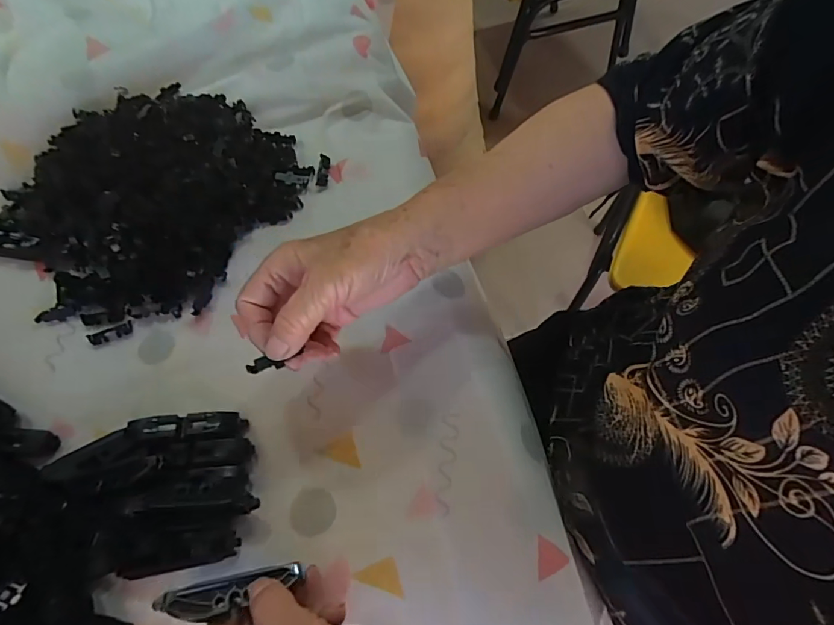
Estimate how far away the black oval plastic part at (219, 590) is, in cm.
27.6
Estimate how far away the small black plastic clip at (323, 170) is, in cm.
45.2
